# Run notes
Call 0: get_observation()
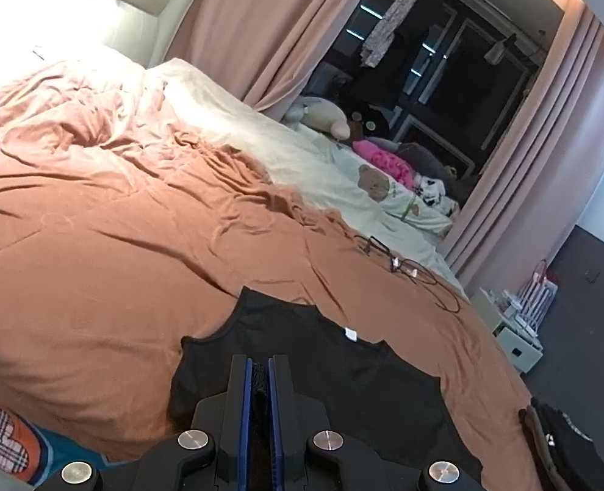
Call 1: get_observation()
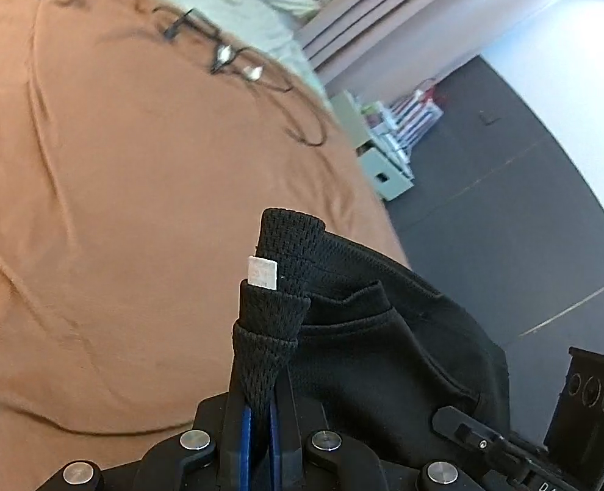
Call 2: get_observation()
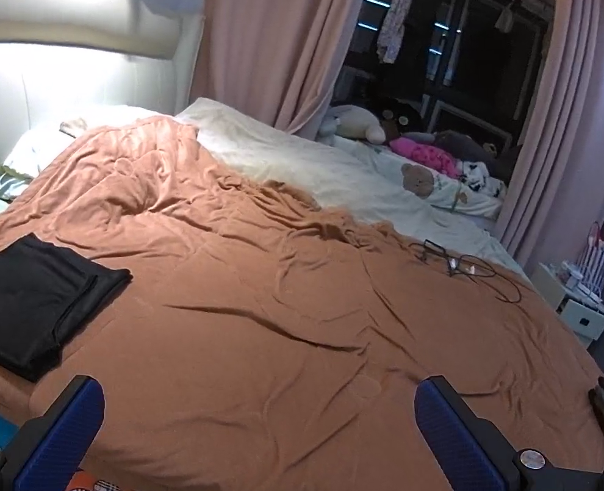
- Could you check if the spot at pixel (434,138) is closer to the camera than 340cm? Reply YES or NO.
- YES
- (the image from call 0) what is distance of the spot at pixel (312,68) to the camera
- Depth: 158.8cm.
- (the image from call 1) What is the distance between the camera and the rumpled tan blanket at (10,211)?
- 21.8cm or so.
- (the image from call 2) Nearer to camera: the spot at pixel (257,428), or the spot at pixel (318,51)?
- The spot at pixel (257,428) is closer to the camera.
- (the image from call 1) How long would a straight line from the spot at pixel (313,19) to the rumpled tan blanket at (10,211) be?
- That's roughly 142.0cm.
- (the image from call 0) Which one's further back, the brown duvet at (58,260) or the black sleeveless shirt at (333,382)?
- That would be the black sleeveless shirt.
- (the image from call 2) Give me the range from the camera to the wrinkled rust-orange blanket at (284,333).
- Roughly 59.3cm from the viewpoint.
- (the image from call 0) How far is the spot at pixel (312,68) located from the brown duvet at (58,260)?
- About 150.7cm.
